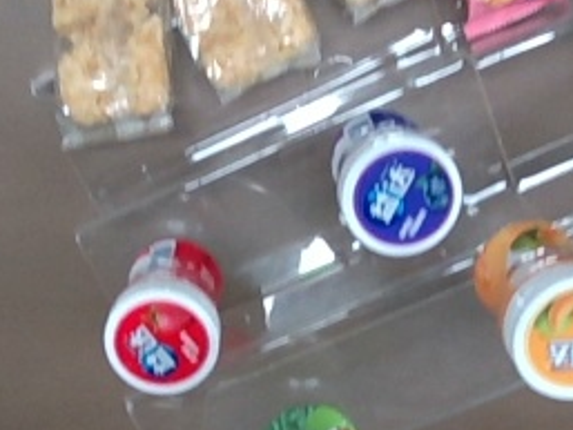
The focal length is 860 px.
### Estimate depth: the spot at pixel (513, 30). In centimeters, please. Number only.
47.5

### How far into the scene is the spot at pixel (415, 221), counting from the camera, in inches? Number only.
15.6

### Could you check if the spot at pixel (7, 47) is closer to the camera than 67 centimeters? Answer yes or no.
Yes.

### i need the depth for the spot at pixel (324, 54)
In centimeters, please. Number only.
53.3

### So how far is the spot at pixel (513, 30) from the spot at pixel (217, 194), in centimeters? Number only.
20.7

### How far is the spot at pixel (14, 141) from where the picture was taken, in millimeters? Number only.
551

